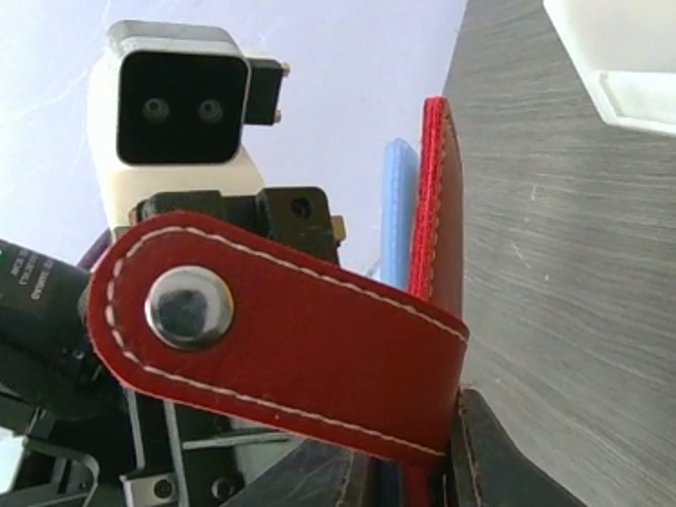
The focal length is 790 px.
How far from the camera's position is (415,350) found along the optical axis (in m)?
0.094

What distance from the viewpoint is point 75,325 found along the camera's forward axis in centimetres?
31.3

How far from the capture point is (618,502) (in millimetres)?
326

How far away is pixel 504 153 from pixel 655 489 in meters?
0.290

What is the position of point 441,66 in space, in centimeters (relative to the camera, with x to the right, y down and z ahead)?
(9.8, -17.2, 73.2)

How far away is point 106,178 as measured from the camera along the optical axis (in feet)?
0.895

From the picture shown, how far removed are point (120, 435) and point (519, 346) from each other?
0.230 m

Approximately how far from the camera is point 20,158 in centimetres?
72.5

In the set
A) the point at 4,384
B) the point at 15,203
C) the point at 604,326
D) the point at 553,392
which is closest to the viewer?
the point at 4,384

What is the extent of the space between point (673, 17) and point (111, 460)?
1.010 ft

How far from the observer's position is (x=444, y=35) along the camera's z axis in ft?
2.442

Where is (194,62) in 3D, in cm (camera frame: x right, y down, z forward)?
(-4.4, -6.0, 25.9)

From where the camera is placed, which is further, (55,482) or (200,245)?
(55,482)

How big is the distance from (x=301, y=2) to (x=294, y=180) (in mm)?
162

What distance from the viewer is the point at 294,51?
2.459ft

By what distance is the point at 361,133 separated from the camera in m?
0.771

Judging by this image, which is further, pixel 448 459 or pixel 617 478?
pixel 617 478

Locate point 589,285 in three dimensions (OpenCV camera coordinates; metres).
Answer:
(0.131, 0.016, 0.394)

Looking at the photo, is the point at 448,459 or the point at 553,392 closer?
the point at 448,459

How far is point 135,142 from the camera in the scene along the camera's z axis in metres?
0.265

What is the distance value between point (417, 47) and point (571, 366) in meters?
0.456

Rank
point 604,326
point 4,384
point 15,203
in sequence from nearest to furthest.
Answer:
point 4,384 → point 604,326 → point 15,203

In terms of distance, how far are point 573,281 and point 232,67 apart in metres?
0.229
